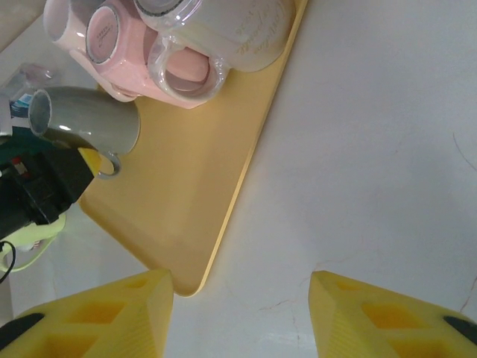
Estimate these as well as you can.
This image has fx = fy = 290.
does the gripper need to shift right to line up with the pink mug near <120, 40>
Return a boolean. false
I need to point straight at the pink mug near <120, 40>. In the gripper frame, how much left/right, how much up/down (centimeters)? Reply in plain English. Aligning the claw with the pink mug near <120, 40> in the gripper's frame takes 9.5 cm left and 6.7 cm up.
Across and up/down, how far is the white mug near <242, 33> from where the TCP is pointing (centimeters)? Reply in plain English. The in-plane displacement between the gripper axis and the white mug near <242, 33> amounts to 0.1 cm right and 7.1 cm up.
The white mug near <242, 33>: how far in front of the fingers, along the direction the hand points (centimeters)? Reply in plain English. The approach depth from the fingertips to the white mug near <242, 33> is about 18.3 cm.
